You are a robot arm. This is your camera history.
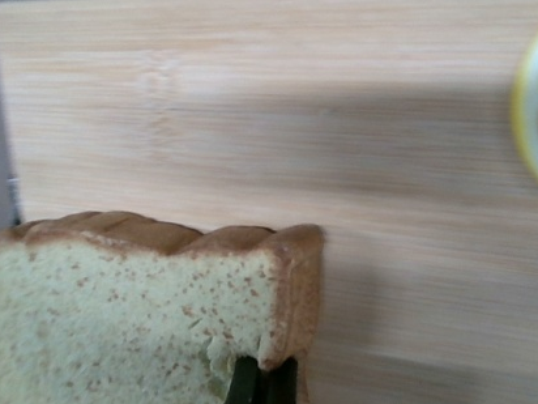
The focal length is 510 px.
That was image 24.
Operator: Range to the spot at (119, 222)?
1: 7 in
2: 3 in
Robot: 1
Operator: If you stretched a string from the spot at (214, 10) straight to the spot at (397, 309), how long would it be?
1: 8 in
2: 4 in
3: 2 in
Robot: 2
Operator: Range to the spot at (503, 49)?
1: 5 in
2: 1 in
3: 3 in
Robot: 1
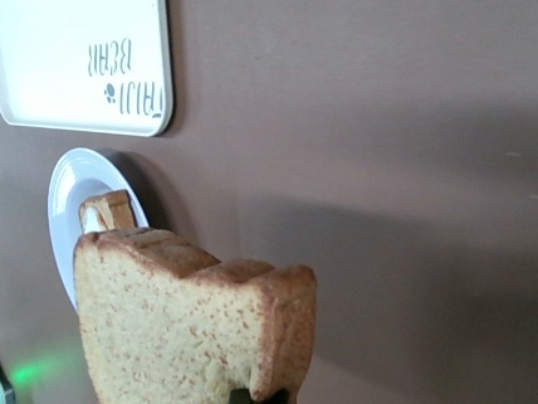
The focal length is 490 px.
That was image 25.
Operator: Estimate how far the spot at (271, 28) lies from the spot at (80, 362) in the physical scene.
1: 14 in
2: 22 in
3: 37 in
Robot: 2
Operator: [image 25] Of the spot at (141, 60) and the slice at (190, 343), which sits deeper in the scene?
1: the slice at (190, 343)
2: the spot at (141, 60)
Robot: 2
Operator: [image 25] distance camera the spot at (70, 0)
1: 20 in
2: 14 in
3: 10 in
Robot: 1
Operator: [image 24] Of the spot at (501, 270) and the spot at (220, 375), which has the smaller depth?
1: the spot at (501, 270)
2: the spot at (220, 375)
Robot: 1
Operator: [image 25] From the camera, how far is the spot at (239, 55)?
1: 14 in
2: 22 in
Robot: 1
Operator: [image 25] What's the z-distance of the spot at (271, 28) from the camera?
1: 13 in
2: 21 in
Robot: 1
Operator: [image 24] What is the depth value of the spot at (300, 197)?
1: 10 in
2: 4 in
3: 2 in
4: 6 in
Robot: 4
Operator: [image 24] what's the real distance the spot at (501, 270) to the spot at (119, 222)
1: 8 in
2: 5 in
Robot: 2
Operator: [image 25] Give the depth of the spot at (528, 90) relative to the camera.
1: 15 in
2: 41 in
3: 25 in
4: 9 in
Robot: 4
